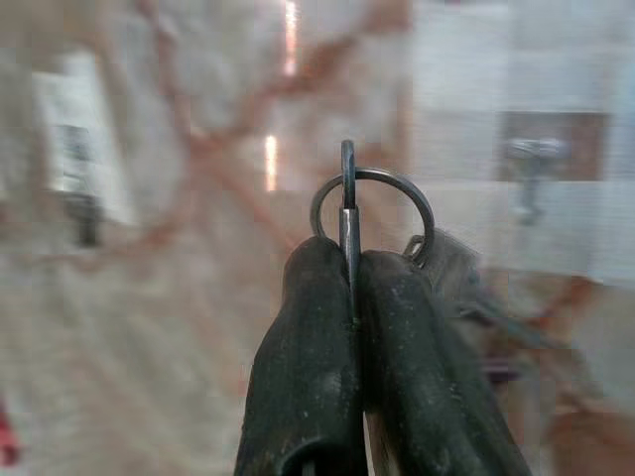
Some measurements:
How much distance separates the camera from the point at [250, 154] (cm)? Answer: 20.8
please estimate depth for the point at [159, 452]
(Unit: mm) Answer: 373
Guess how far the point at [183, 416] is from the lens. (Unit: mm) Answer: 329
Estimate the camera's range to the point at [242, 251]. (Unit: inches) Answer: 9.2
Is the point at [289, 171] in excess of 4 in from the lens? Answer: yes
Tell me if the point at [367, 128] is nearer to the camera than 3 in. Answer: no
